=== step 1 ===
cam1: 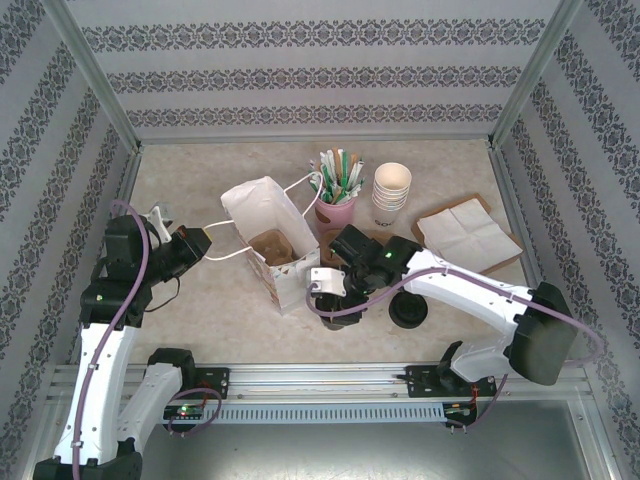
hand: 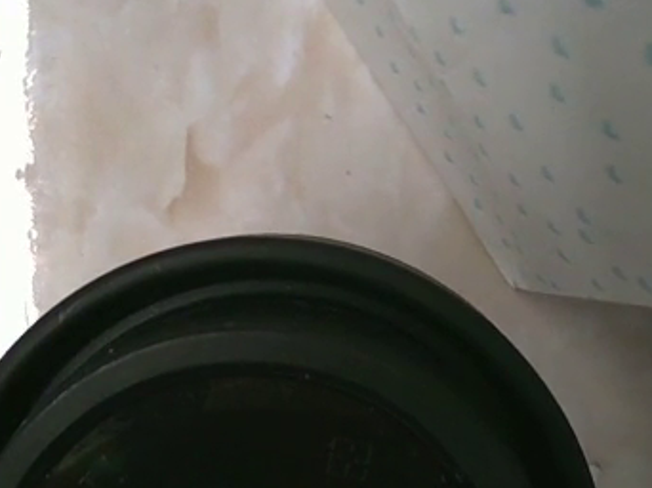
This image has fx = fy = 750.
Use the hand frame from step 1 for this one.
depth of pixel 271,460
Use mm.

82

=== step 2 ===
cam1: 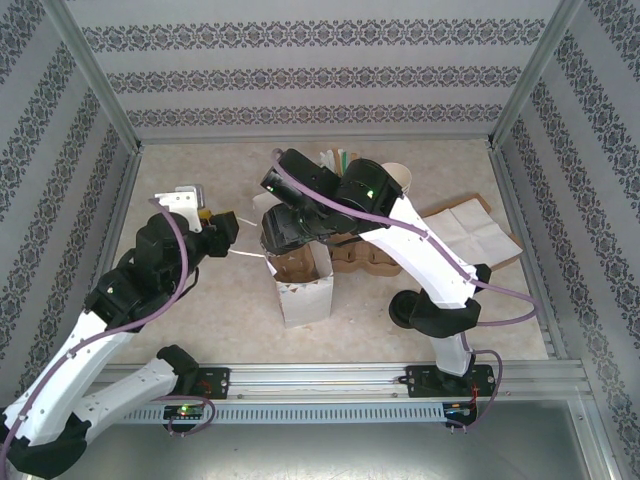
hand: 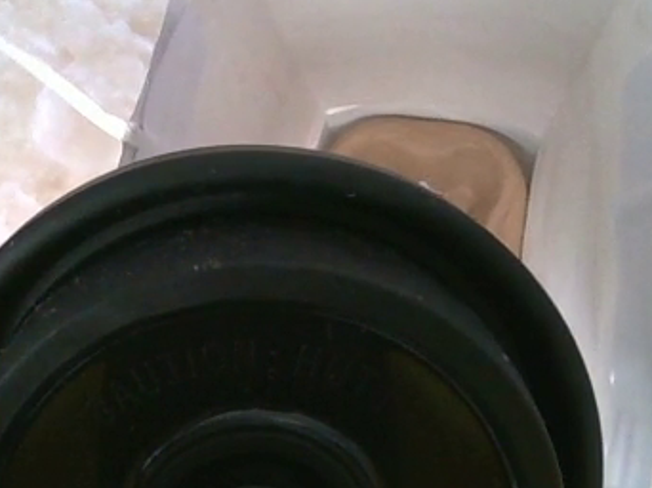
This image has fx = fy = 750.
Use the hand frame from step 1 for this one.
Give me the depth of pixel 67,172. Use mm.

202

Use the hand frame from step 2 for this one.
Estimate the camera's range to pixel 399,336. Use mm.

75

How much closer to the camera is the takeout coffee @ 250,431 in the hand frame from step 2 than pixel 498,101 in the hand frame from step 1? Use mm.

65

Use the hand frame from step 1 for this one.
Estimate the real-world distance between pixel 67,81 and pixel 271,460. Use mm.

154

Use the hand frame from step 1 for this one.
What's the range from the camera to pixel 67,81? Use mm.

203

